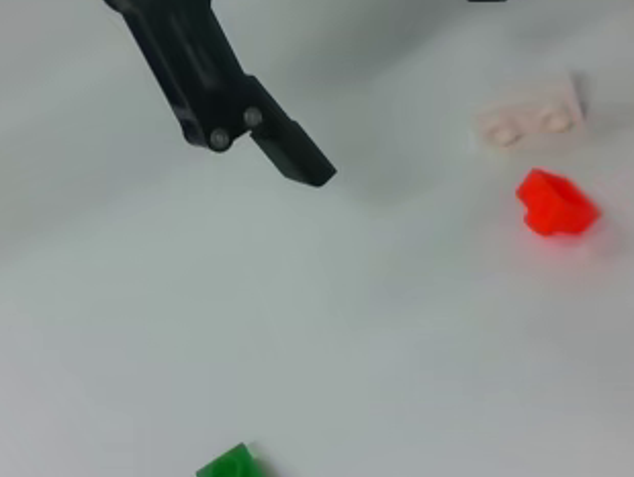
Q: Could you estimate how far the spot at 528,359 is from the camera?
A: Approx. 33.4 centimeters.
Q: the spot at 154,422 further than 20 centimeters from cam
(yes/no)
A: Yes.
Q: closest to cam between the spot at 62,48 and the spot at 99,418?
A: The spot at 99,418.
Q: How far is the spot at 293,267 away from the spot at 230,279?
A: Approx. 2.1 centimeters.
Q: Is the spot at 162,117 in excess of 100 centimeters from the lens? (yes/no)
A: No.
